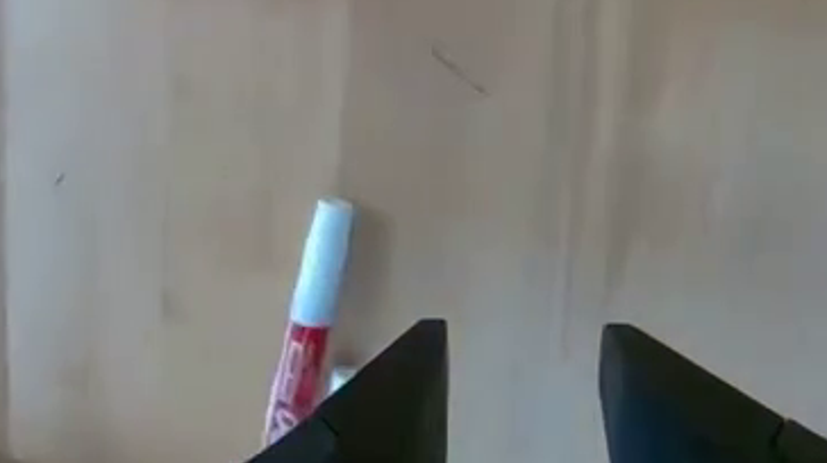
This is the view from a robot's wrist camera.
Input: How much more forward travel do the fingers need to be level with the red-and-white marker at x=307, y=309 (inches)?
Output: Roughly 2.3 in
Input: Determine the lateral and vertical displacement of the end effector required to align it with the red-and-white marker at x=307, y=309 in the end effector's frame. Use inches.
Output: Left 1.9 in / down 0.8 in
